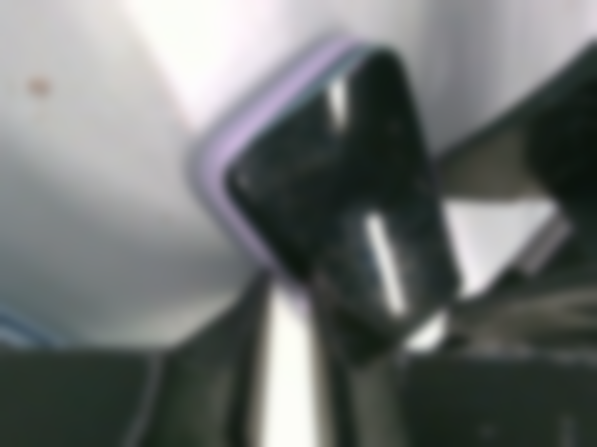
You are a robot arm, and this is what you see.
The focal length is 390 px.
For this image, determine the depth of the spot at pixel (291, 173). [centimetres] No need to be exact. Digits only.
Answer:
13
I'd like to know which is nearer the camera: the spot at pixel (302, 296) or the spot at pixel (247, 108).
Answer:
spot at pixel (247, 108)
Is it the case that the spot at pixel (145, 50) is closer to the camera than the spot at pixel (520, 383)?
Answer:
no
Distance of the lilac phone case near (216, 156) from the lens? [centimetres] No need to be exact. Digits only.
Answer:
12
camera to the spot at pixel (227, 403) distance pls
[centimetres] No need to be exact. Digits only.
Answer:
5
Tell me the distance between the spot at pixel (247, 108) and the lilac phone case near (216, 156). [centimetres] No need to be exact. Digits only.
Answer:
2
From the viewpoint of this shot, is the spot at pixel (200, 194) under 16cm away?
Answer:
yes
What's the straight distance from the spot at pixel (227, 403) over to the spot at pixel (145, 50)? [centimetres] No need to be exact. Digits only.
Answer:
9
